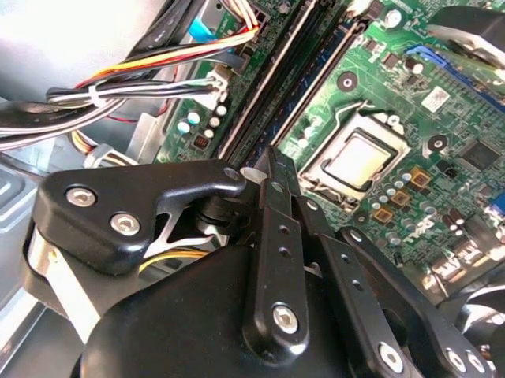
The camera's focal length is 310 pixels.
Q: Teleop here, how wide is the processor socket at column 361, row 151 so I can set the jaws? Measure in cm. Answer in a sentence.
A: To fit around the processor socket at column 361, row 151, the fingers should spread 6.3 cm.
Q: Give me the direct distance from the motherboard at column 387, row 114 to the processor socket at column 361, row 151. Measure in cm. Answer in a sentence.
A: The straight-line distance between the motherboard at column 387, row 114 and the processor socket at column 361, row 151 is 2.7 cm.
